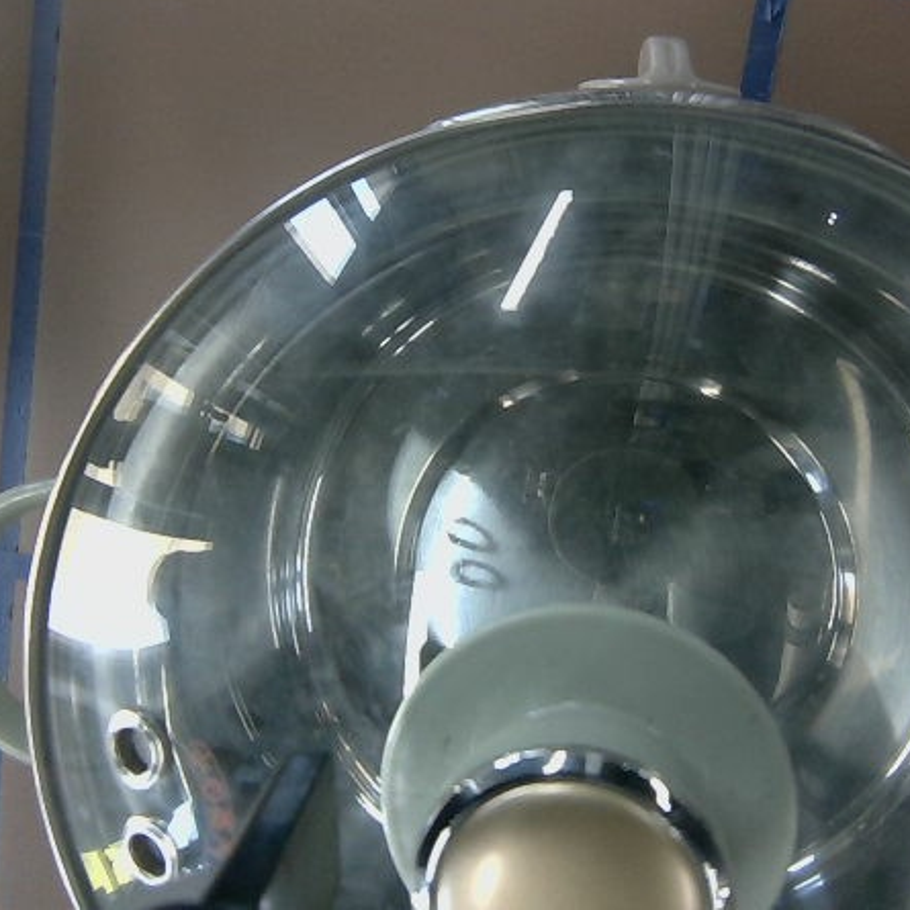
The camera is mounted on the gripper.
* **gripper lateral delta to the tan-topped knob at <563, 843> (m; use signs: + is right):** -0.010
